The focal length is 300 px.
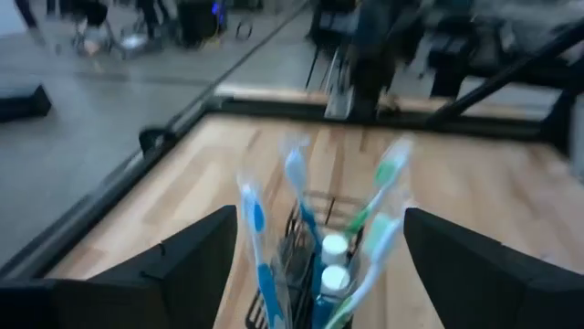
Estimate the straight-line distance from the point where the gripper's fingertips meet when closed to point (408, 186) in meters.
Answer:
0.421

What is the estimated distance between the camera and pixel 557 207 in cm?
44.7

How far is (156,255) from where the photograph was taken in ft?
0.224

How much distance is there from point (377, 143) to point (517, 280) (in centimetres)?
54.9

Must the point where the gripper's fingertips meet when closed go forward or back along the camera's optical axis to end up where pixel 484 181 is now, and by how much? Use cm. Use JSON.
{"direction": "forward", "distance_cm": 39.3}

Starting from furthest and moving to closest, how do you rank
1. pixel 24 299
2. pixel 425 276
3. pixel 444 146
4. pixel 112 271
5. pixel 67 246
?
pixel 444 146
pixel 67 246
pixel 425 276
pixel 112 271
pixel 24 299

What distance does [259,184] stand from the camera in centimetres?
49.2

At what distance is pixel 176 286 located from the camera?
6.4cm

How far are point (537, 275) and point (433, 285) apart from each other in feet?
0.106

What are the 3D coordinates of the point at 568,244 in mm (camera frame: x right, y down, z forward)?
(369, 104, 393)

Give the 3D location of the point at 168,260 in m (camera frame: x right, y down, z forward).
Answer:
(-0.028, 0.021, 0.066)

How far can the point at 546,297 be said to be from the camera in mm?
53

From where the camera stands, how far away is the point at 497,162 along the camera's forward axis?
0.541 metres

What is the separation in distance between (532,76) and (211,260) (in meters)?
0.633

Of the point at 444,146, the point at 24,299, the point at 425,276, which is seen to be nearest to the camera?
the point at 24,299

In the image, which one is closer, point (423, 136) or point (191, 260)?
point (191, 260)

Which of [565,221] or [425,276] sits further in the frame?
[565,221]

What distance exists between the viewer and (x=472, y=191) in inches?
18.97

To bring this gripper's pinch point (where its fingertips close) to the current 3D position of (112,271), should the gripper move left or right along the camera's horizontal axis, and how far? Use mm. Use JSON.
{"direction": "left", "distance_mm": 48}

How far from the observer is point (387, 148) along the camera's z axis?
574 millimetres

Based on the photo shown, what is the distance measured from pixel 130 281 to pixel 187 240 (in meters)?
0.021

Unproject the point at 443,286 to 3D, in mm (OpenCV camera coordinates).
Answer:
(42, 34, 83)

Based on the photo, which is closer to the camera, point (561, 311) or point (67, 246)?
point (561, 311)

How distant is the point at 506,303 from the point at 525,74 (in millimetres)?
599

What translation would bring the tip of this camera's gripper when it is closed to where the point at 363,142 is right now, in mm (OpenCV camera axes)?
(129, -69, 485)

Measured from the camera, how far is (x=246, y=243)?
0.398 meters
